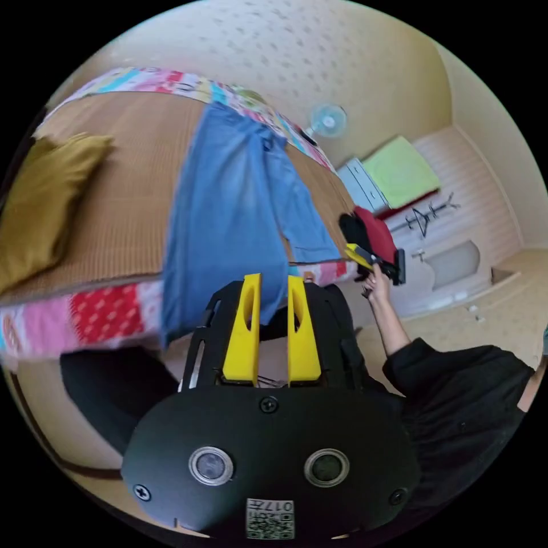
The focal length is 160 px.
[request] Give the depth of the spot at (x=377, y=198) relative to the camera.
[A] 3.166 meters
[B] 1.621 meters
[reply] [B]
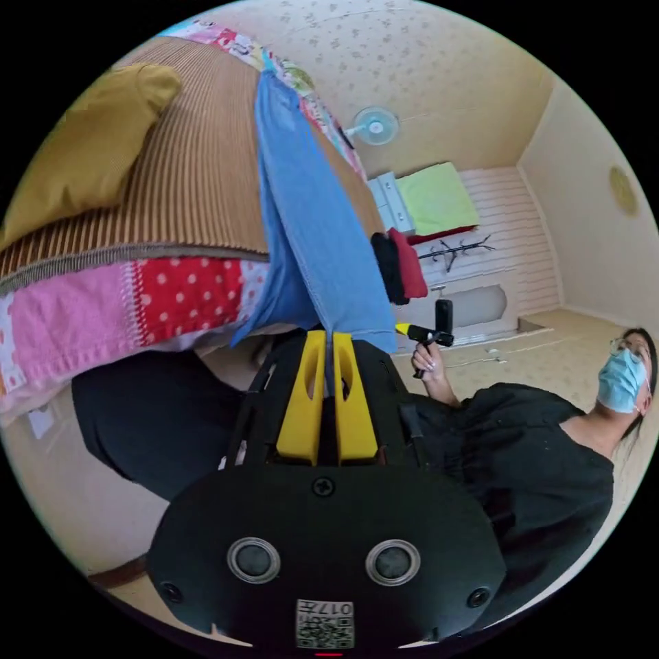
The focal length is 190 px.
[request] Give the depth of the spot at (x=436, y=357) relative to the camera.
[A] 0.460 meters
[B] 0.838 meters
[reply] [A]
